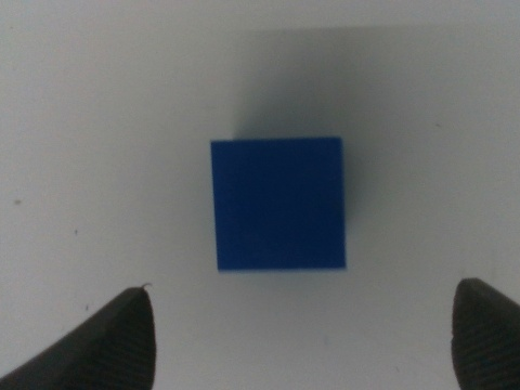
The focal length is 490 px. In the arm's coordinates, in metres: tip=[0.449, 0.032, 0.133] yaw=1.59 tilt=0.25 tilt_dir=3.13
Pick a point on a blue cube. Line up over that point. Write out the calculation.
Blue cube: pixel (277, 204)
Going straight down, the gripper lands at: (295, 256)
Offset right in the picture ≈ -0.006 m
Offset up in the picture ≈ 0.020 m
Picture right, in the arm's axes = (cos(yaw), sin(yaw)) = (cos(1.59), sin(1.59)) = (-0.019, 1.000)
Picture up, in the arm's axes = (-sin(yaw), cos(yaw)) = (-1.000, -0.019)
Move = offset right × picture right + offset up × picture up = -0.006 × (-0.019, 1.000) + 0.020 × (-1.000, -0.019) = (-0.020, -0.006) m
Target = tip + move = (0.449, 0.032) + (-0.020, -0.006) = (0.429, 0.026) m
Distance to move = √((-0.020)² + (-0.006)²) = 0.021 m
Lined up before moving (within 0.02 m)? 0.021 ≥ 0.02, so no
